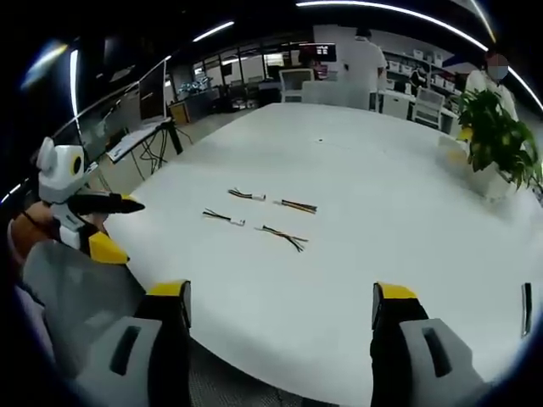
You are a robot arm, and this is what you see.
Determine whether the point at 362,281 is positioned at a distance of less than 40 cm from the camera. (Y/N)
Y
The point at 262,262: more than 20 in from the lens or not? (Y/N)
N
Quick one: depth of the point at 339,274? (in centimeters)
22.1 cm
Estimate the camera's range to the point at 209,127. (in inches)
129.1 in
